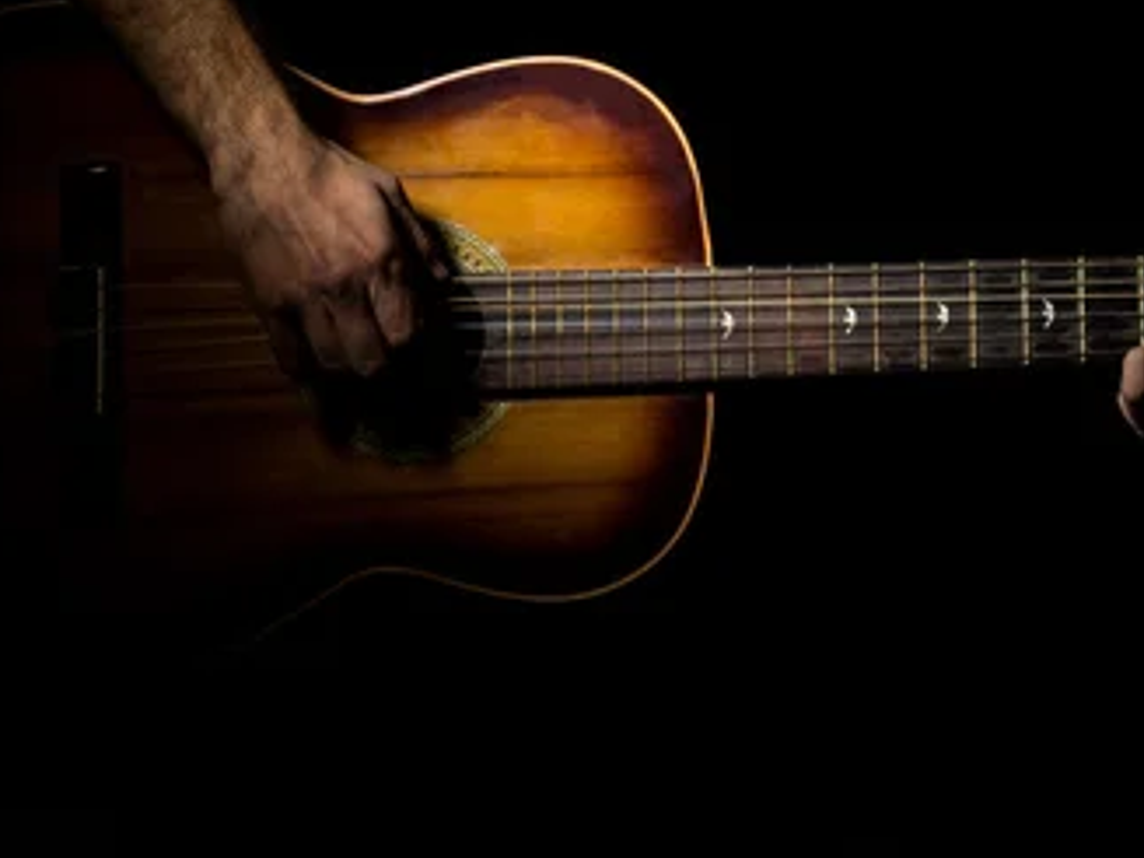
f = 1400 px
The length of the guitar bridge is about 181 millimetres.
Straight-line distance, the acoustic guitar @ column 537, row 327 to the guitar string @ column 802, row 309: 140 millimetres.
The guitar bridge @ column 89, row 334 lies at a distance from the fretboard @ column 848, row 316 of about 393 millimetres.
